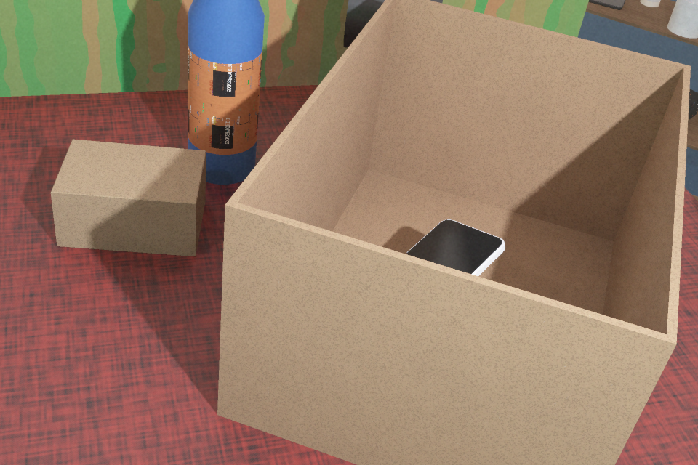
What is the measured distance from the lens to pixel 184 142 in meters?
1.02

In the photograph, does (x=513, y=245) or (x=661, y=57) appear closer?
(x=513, y=245)

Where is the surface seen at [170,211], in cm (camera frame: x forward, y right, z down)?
(83.3, -17.0, -2.0)

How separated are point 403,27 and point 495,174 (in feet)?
0.63

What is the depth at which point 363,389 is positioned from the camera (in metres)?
0.65

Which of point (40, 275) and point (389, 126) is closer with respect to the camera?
point (40, 275)

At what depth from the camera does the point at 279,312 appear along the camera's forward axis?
0.63m

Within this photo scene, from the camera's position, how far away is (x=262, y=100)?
1.12 meters

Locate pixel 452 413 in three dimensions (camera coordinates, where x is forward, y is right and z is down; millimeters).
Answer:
(631, 75, 130)

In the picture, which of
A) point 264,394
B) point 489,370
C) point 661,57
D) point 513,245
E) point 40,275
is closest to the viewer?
point 489,370

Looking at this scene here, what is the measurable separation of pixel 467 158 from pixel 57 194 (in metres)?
0.43

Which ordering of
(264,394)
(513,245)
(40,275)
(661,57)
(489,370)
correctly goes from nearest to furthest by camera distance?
(489,370) < (264,394) < (40,275) < (513,245) < (661,57)

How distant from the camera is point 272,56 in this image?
117.8cm

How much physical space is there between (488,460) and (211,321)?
0.29 m

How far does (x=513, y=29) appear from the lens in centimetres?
86.4

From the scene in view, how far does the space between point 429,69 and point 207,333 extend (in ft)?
1.19

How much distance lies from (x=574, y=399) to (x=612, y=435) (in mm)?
39

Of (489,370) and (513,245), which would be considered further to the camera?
(513,245)

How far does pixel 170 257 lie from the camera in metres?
0.86

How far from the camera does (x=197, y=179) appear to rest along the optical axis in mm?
857

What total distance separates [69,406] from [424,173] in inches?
18.60

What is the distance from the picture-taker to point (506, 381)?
0.60 metres

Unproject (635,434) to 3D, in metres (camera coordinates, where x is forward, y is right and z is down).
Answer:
(0.760, 0.249, 0.175)
